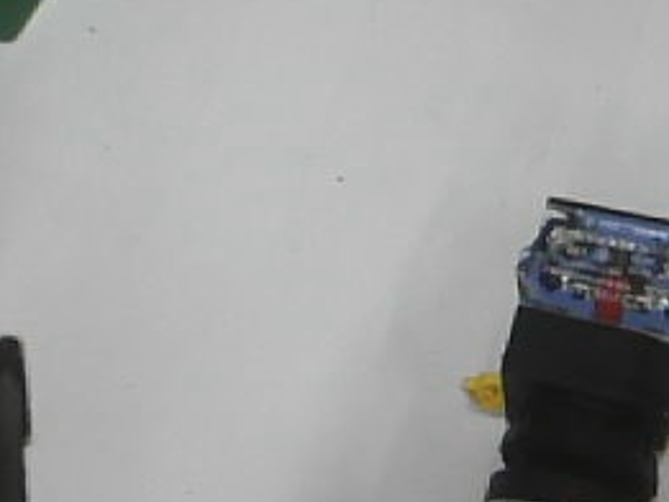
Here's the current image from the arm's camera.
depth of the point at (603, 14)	11.1 inches.
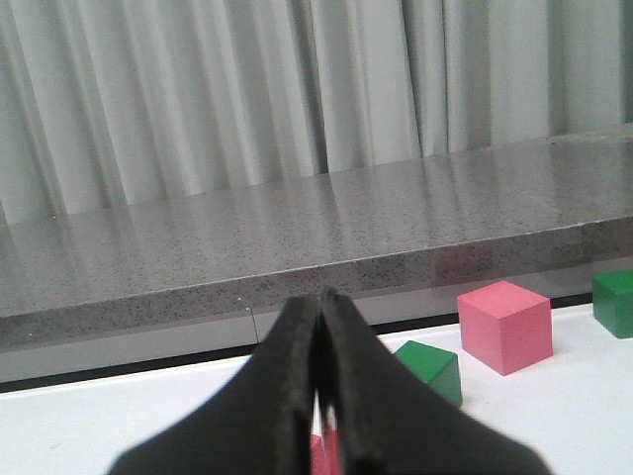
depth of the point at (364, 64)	42.2 inches.
